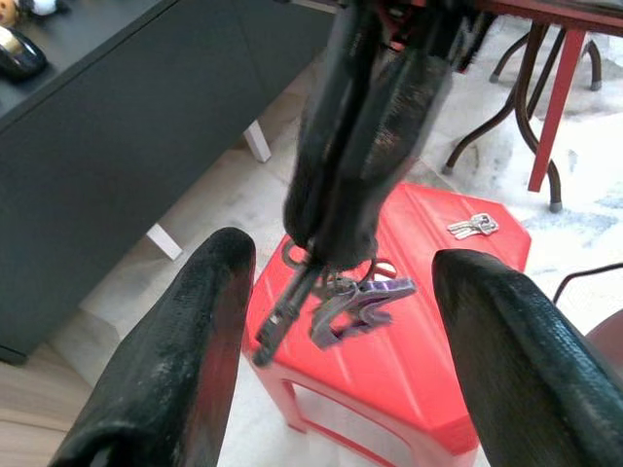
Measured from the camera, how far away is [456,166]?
1.032 m

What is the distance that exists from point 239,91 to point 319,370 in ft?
2.324

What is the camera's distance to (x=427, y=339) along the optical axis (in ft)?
1.186

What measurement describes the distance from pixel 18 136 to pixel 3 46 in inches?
5.04

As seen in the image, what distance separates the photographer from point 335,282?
0.418 ft

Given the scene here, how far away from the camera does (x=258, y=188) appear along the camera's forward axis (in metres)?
1.135

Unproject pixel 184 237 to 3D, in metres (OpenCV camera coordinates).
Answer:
(-0.358, 0.011, 1.086)

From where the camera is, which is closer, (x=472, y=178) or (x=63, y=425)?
(x=63, y=425)

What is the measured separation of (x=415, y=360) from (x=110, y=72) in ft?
2.106

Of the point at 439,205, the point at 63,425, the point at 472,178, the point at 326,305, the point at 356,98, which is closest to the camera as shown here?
the point at 356,98

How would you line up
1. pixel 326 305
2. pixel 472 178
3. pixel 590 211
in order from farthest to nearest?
pixel 472 178
pixel 590 211
pixel 326 305

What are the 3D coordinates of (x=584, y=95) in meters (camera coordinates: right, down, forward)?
(0.749, -0.383, 1.081)

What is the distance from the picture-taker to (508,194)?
955mm

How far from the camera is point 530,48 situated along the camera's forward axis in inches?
28.65

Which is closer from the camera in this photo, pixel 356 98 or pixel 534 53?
pixel 356 98

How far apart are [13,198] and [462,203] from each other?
64.6 centimetres

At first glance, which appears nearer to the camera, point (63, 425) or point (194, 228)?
point (63, 425)

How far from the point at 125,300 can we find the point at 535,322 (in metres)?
1.087

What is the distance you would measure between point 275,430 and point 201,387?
781 mm

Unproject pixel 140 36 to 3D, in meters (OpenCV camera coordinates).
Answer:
(-0.295, -0.336, 0.663)

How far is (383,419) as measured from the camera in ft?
1.159

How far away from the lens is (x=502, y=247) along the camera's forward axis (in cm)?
40.2

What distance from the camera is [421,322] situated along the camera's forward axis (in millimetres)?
371
